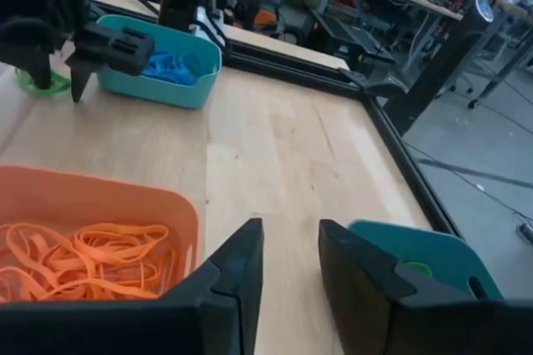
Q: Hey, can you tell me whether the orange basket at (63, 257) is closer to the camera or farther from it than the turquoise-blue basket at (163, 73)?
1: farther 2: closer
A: 2
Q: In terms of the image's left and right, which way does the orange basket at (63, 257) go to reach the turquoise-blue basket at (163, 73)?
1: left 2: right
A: 2
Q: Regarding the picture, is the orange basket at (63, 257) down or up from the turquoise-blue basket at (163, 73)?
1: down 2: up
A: 1
